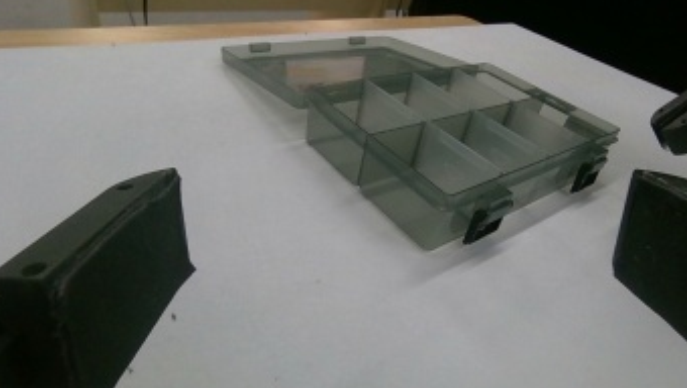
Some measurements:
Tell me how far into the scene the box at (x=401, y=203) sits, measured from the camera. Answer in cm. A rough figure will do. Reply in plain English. In this image, the depth of the box at (x=401, y=203) is roughly 25 centimetres.
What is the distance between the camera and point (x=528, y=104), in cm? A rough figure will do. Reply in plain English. Point (x=528, y=104) is at a depth of 34 centimetres.
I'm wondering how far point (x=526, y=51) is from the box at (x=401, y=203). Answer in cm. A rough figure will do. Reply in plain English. The segment joining the box at (x=401, y=203) and point (x=526, y=51) has a length of 44 centimetres.
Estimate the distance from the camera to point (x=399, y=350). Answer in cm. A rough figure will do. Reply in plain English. The depth of point (x=399, y=350) is 19 centimetres.
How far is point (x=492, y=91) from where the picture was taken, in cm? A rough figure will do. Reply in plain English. The camera sees point (x=492, y=91) at a depth of 34 centimetres.
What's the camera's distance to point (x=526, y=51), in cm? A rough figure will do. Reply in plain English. The distance between the camera and point (x=526, y=51) comes out to 57 centimetres.
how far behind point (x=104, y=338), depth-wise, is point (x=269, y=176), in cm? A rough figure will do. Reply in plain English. The depth of point (x=269, y=176) minus the depth of point (x=104, y=338) comes out to 21 centimetres.
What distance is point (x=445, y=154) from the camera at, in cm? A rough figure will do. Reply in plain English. In camera coordinates, point (x=445, y=154) has a depth of 27 centimetres.
